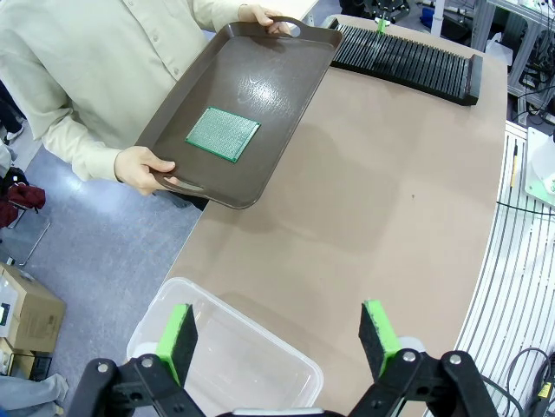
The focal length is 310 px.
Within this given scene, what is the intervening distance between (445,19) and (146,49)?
2466 mm

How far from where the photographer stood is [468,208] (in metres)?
0.572

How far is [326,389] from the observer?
1.644 ft

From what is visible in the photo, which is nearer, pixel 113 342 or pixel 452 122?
pixel 452 122

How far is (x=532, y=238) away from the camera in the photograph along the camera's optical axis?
0.629 m

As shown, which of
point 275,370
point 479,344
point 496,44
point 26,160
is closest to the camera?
point 275,370

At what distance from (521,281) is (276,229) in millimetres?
627

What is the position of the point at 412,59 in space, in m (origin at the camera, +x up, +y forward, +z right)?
(0.414, 0.725, 0.363)

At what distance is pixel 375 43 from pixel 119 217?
1.705 metres

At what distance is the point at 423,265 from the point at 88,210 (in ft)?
6.758

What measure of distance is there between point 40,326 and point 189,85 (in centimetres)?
178.7

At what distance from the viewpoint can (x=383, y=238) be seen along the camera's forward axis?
587 mm

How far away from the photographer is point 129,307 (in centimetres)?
154.4

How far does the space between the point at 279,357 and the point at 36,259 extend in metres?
2.231

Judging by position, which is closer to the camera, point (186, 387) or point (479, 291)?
point (186, 387)

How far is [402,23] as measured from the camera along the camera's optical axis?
2.030 meters

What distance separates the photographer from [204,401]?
20.78 inches

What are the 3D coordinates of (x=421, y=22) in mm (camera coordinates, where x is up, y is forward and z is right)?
(1507, 1978, 1131)

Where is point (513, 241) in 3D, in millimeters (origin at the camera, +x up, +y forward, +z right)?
(-74, 640, 603)

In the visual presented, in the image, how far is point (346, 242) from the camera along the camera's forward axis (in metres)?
0.599

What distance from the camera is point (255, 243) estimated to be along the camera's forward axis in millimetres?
634

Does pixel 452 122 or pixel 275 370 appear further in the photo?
pixel 452 122

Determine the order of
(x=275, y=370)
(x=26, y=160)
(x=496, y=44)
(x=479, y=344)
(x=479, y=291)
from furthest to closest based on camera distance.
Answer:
(x=26, y=160) > (x=496, y=44) > (x=479, y=291) > (x=479, y=344) > (x=275, y=370)
